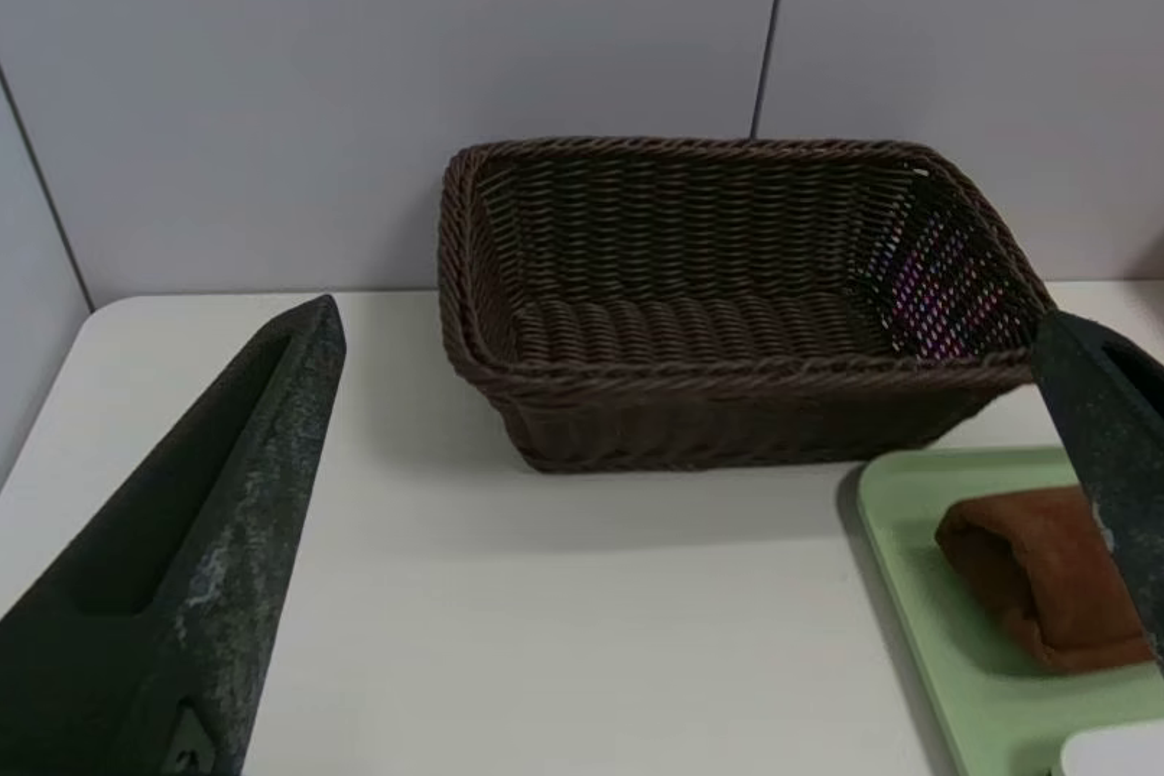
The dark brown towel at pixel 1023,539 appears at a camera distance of 15.5 in.
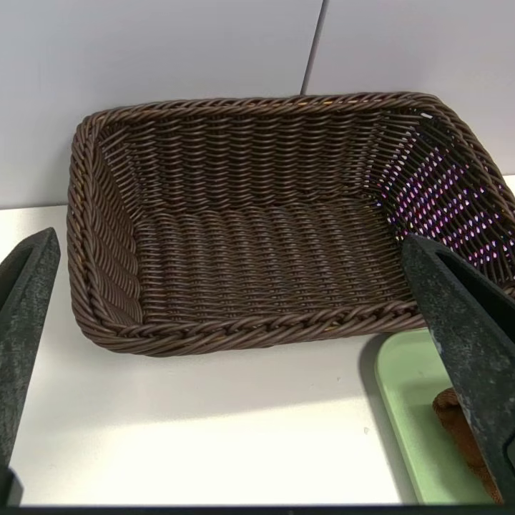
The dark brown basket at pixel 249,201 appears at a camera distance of 16.4 in.
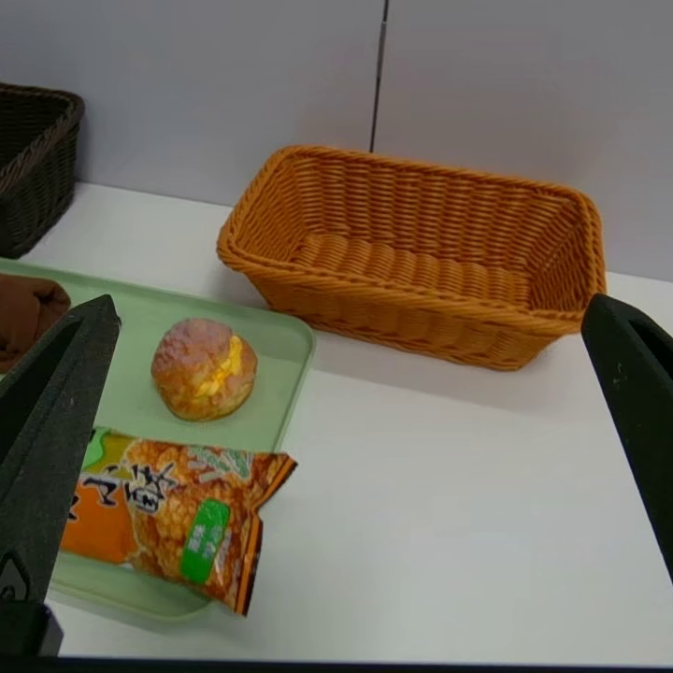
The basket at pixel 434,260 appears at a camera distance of 23.2 in.
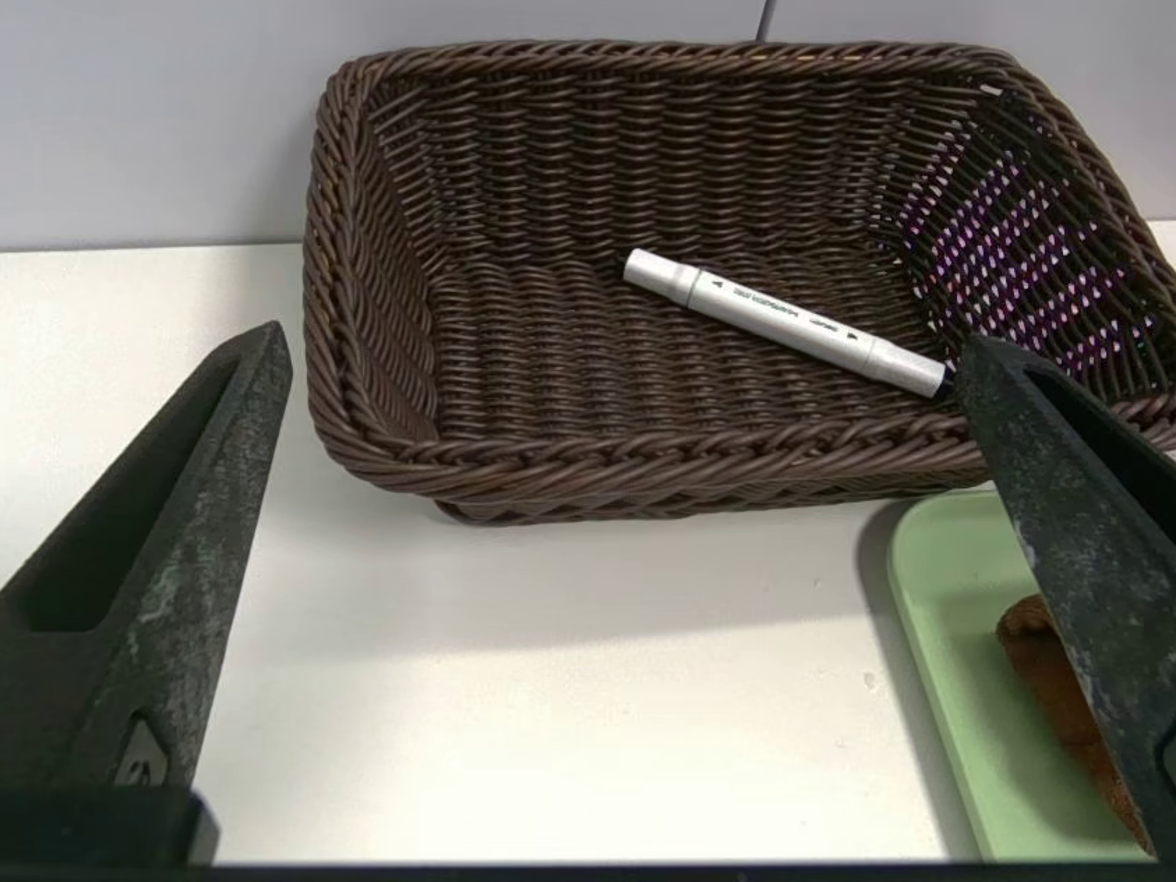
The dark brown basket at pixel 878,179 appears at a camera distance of 16.4 in.
